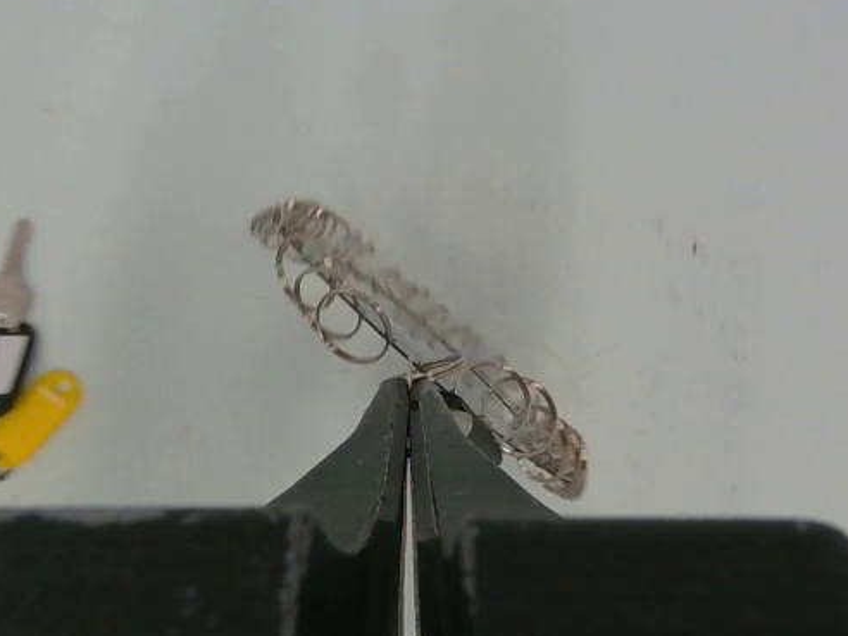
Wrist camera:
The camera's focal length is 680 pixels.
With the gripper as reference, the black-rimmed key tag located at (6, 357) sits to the left.
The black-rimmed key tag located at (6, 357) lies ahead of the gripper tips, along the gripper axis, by 9.2 cm.
